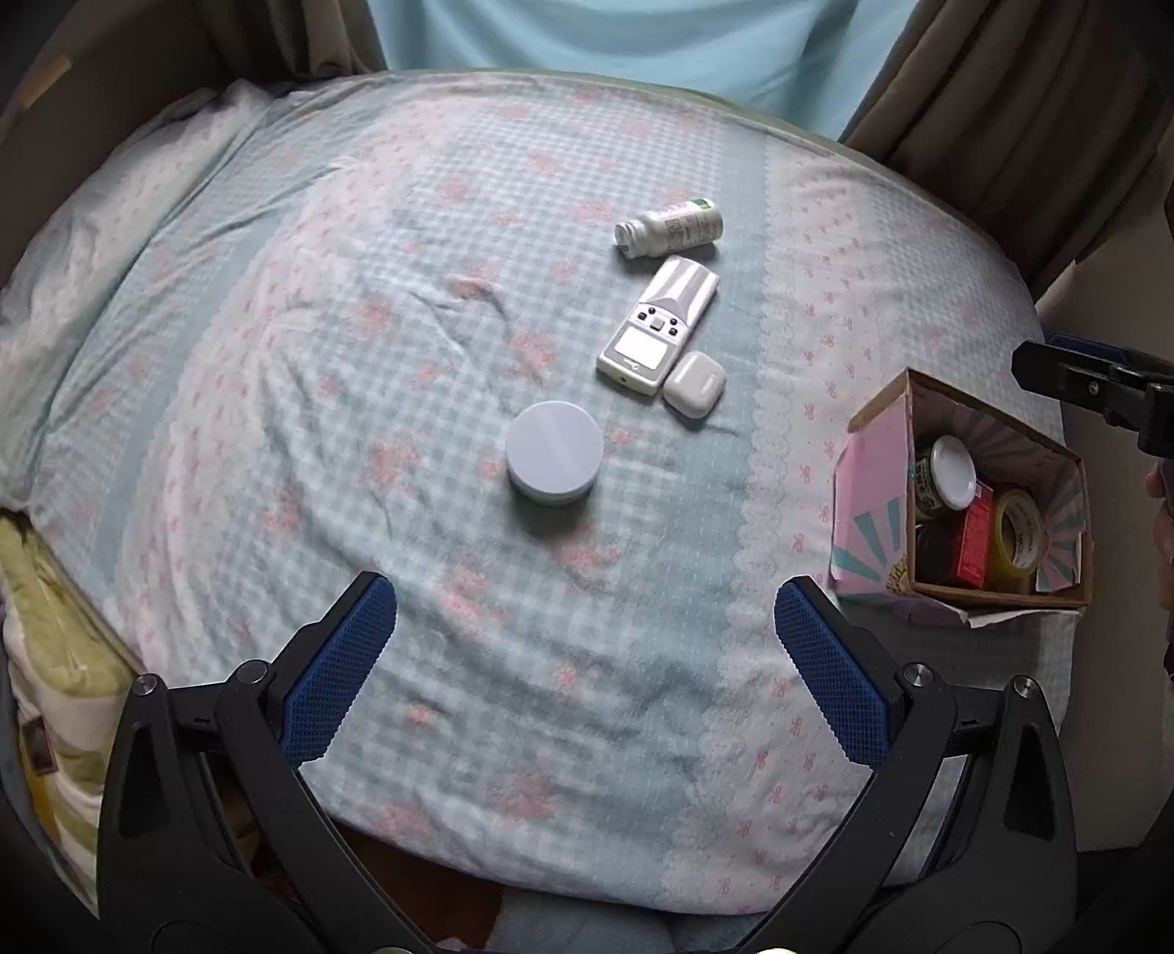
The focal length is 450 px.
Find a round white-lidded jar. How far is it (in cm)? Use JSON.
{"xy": [555, 452], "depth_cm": 31.3}
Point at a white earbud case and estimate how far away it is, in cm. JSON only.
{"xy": [694, 384], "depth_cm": 36.5}
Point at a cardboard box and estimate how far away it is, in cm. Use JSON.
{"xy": [874, 507], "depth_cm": 29.5}
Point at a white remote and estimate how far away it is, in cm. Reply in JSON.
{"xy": [659, 325], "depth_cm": 38.3}
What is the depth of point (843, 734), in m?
0.068
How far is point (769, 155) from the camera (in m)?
0.521
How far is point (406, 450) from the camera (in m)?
0.344
